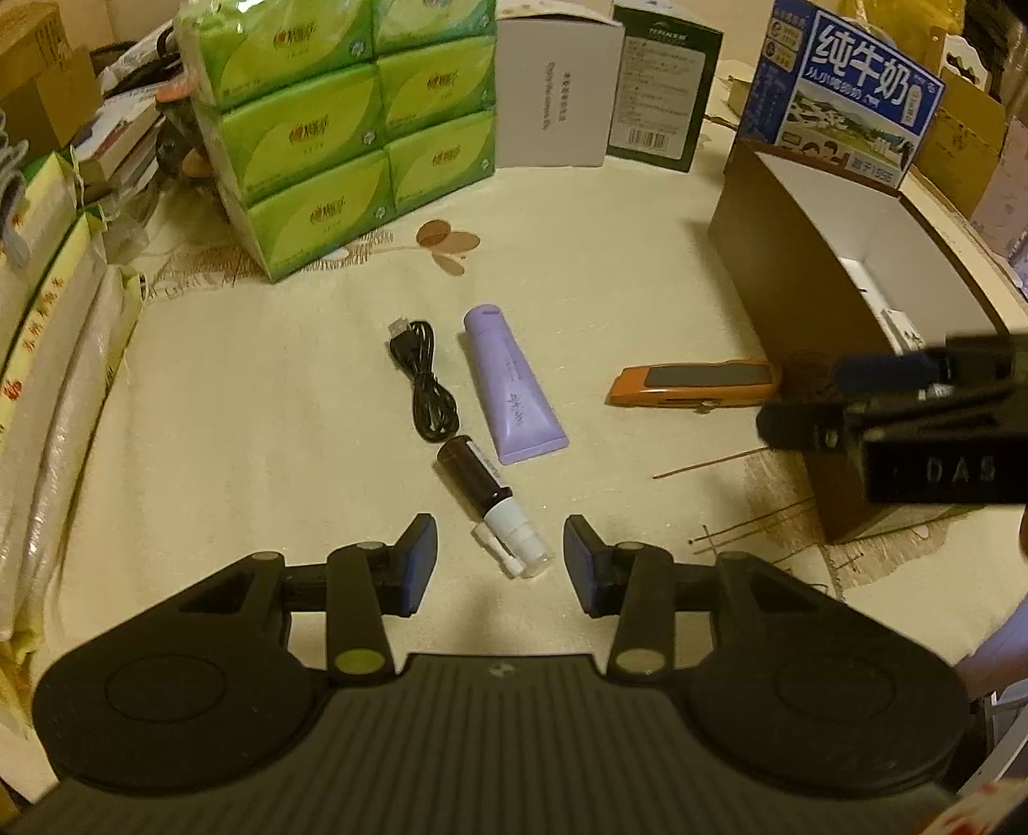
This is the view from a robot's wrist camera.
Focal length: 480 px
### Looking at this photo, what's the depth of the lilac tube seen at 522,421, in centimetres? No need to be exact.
30 cm

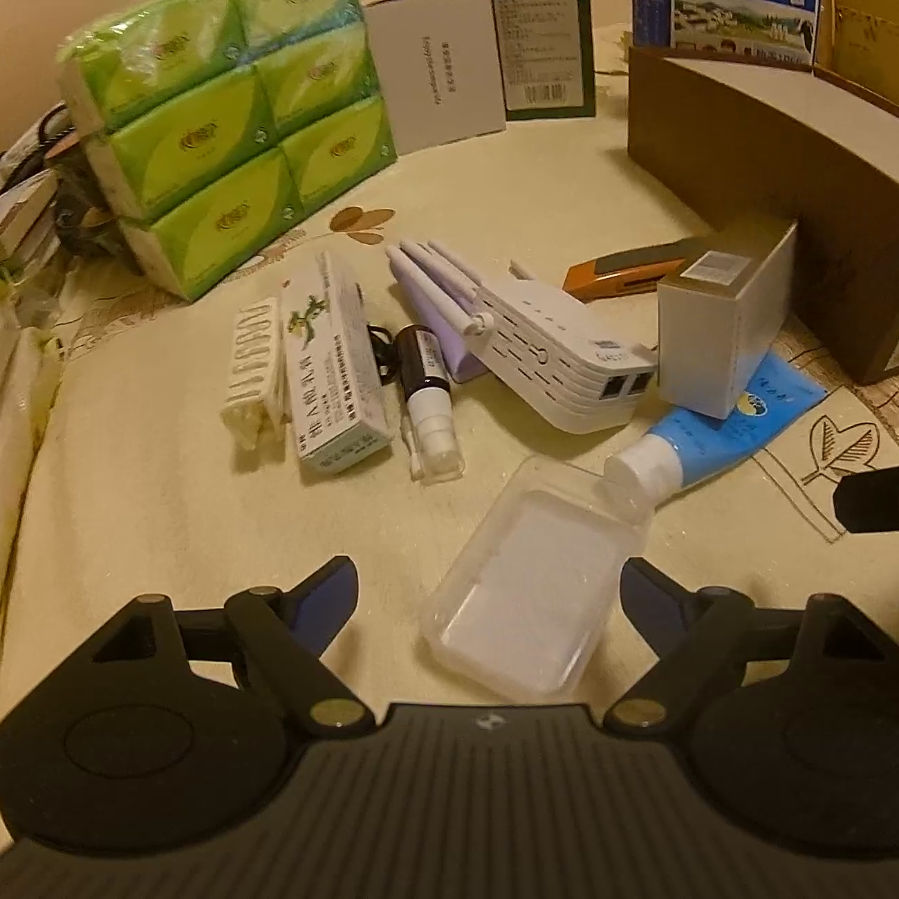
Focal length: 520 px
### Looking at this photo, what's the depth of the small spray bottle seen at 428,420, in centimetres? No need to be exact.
23 cm

